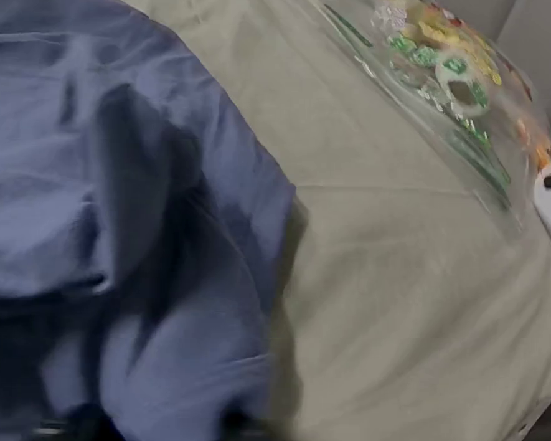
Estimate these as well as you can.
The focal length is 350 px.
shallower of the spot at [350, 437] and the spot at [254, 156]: The spot at [350, 437].
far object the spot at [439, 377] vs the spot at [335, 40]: The spot at [335, 40].
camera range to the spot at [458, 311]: 17 cm.
